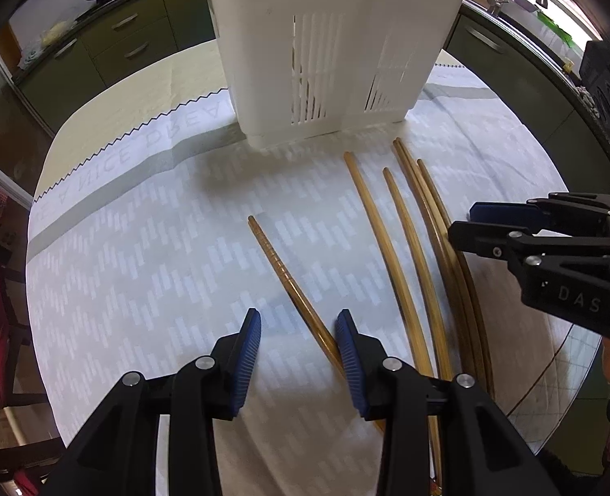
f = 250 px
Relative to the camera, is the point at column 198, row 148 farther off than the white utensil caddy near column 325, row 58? yes
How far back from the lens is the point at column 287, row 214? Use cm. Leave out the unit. 14.7
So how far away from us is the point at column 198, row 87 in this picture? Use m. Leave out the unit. 0.190
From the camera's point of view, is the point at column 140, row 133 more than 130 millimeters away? yes
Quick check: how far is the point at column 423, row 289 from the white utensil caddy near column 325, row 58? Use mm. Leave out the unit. 140
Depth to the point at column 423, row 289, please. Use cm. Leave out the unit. 13.4
